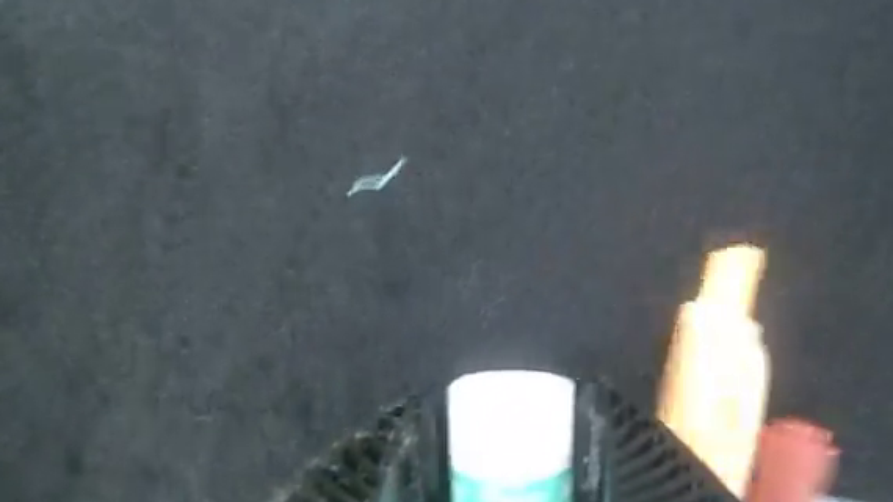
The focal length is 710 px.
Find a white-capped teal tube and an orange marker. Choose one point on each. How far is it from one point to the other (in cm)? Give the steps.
White-capped teal tube: at (511, 501), depth ≈ 11.5 cm
Orange marker: at (716, 363), depth ≈ 12.2 cm
Gap in the image plane ≈ 4.1 cm
Depth gap = 12.2 - 11.5 = 0.7 cm
Distance = sqrt(gap in the image plane^2 + depth gap^2) = sqrt(4.1^2 + 0.7^2) = 4.2 cm
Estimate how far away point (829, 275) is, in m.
0.13
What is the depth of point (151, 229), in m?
0.12
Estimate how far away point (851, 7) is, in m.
0.12
